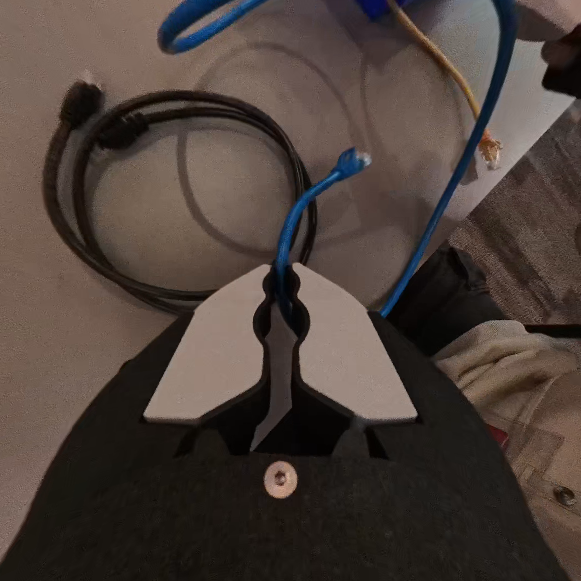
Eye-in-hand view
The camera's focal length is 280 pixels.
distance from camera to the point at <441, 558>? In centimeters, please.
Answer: 4.1 centimeters
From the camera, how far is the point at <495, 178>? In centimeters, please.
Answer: 26.9 centimeters
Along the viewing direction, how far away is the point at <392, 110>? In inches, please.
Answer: 9.6 inches
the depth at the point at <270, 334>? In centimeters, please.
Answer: 19.1 centimeters
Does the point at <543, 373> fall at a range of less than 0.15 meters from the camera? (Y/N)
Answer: N
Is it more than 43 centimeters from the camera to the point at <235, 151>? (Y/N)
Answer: N
